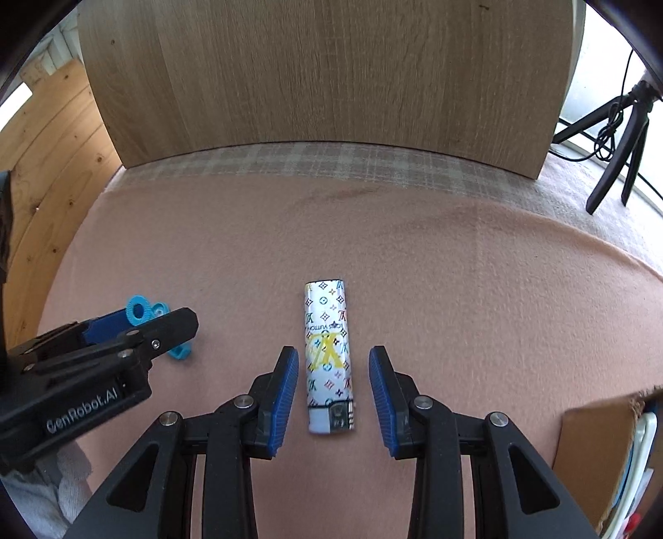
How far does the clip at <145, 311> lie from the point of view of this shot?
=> The clip at <145, 311> sits about 13.3 centimeters away.
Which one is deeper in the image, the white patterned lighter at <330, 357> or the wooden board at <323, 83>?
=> The wooden board lies farther out.
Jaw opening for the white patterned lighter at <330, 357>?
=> 2.2 centimeters, roughly.
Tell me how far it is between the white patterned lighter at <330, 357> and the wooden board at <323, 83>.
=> approx 21.0 centimeters
